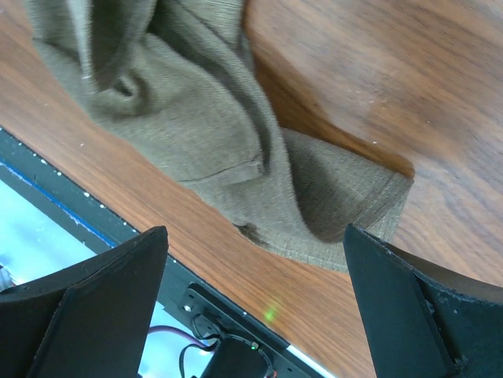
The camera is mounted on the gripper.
**Question:** Could you work out how far sideways the hand has to go to line up with the cloth located at 159,71? Roughly is fine. Tell me briefly.
**Answer:** Roughly 6cm left.

**Question:** From the tips of the fingers, how far forward along the approach axis is the cloth located at 159,71? Roughly is fine. Tell me briefly.
**Answer:** Still 9cm.

